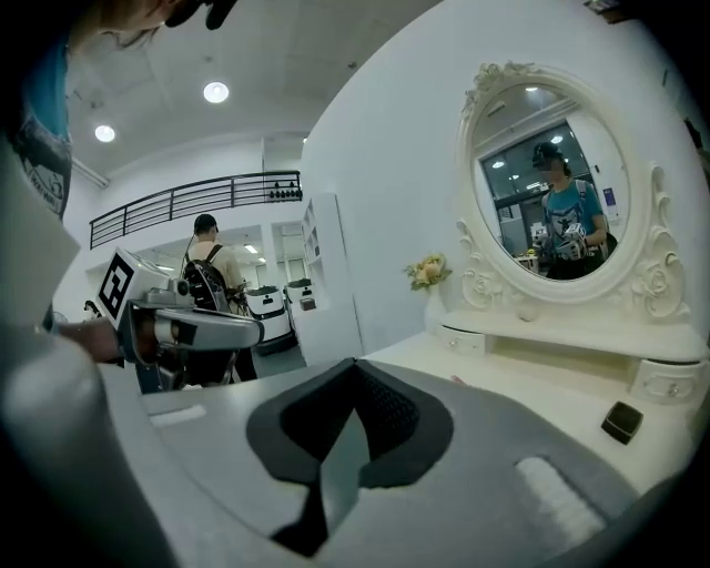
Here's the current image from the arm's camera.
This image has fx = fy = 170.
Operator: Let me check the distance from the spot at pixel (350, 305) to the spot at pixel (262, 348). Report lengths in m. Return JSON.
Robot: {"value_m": 1.97}
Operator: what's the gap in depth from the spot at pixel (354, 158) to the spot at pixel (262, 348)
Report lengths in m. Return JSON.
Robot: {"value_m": 1.41}
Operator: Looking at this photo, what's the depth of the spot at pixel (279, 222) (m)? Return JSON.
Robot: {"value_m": 3.26}
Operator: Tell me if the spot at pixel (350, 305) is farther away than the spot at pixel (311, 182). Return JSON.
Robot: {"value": false}
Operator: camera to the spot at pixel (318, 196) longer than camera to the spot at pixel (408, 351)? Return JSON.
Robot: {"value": true}
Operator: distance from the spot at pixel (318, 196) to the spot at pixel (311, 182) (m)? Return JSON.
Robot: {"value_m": 1.15}
